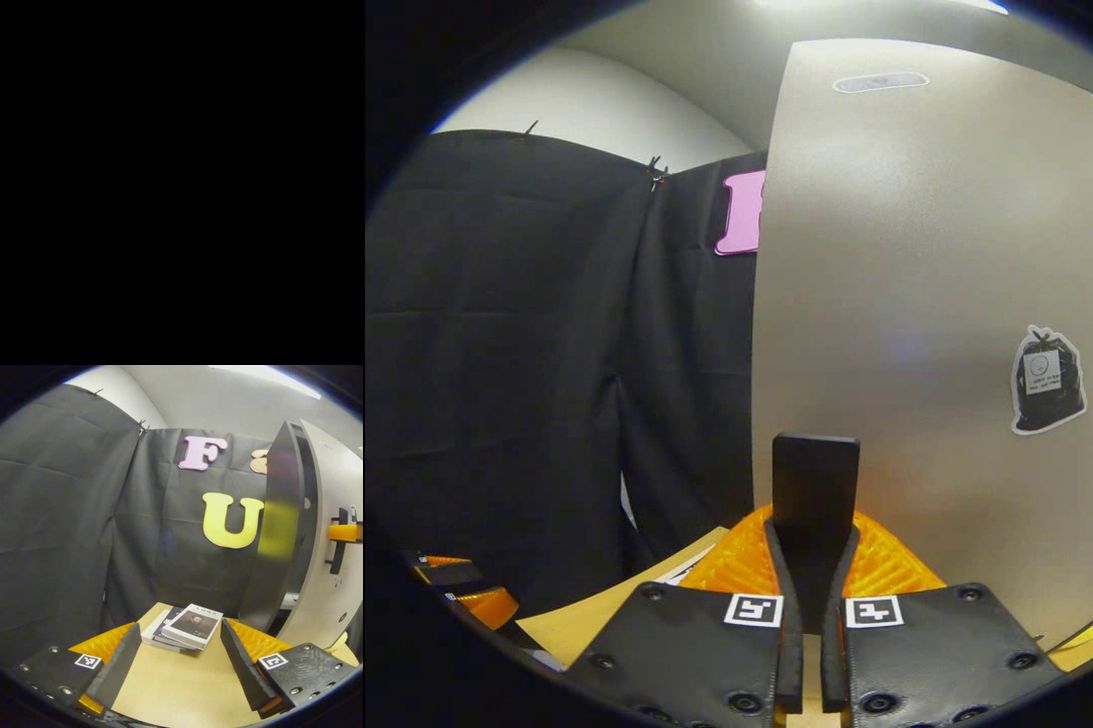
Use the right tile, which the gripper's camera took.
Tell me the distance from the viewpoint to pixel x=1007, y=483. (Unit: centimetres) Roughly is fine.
~8 centimetres
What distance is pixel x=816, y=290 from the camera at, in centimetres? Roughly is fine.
~12 centimetres
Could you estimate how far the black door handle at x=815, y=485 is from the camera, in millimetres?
~99 millimetres
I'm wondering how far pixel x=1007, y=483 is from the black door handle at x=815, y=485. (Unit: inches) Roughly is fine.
~3 inches
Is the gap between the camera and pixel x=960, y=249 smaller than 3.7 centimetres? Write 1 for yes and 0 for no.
0
